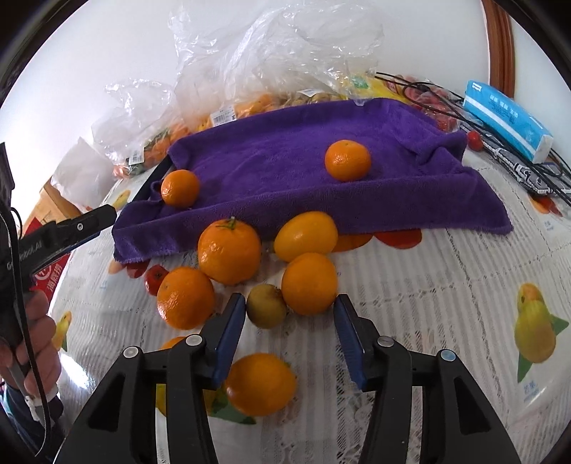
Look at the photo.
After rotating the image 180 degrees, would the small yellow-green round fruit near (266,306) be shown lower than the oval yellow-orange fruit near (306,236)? no
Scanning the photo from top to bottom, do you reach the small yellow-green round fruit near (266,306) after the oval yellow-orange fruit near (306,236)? yes
